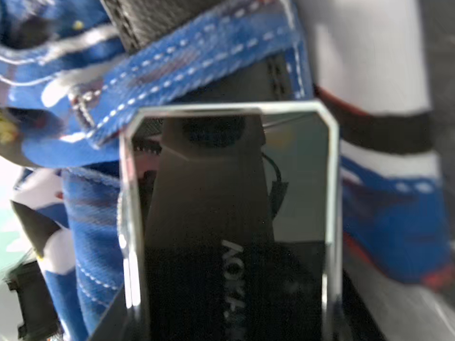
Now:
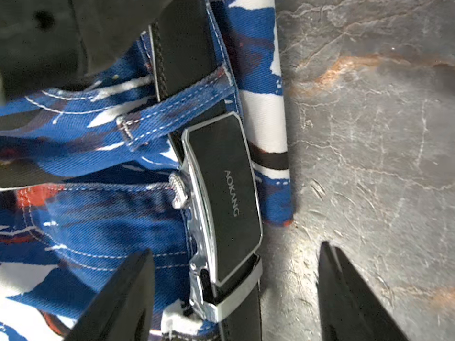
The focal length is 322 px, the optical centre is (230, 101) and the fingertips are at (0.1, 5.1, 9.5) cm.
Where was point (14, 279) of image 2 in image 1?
[58, 256]
